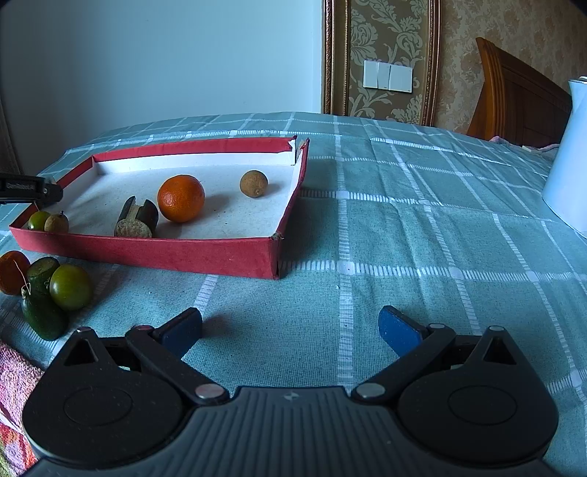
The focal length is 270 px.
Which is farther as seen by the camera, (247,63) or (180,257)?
(247,63)

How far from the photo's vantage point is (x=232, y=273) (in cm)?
18.2

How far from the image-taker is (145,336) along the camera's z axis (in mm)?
79

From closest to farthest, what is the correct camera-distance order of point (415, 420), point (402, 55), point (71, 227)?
point (415, 420) → point (71, 227) → point (402, 55)

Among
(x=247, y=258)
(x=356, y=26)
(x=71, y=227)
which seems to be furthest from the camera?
(x=356, y=26)

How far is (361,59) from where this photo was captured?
664 mm

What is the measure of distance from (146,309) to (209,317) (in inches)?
1.81

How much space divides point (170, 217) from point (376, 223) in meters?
0.180

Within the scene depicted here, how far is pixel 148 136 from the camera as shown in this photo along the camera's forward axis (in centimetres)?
47.4

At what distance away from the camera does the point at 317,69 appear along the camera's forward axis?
0.706 metres

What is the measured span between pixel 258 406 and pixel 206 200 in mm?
240

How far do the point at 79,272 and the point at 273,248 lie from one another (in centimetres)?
14.1

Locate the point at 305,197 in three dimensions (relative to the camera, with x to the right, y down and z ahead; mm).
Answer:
(15, -48, 269)

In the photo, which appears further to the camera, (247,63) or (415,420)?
(247,63)

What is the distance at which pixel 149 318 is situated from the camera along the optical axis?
0.156 meters

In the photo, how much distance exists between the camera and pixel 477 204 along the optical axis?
27.0 cm

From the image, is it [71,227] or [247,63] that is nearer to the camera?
[71,227]

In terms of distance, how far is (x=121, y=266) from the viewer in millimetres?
190

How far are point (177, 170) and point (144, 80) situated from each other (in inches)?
25.24

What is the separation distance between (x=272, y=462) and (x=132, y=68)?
0.984 metres

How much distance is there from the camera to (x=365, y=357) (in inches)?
5.36

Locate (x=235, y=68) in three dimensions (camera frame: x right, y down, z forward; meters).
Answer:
(-0.170, -0.544, 0.707)

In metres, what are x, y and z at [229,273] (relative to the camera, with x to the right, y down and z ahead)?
(-0.041, 0.019, 0.182)
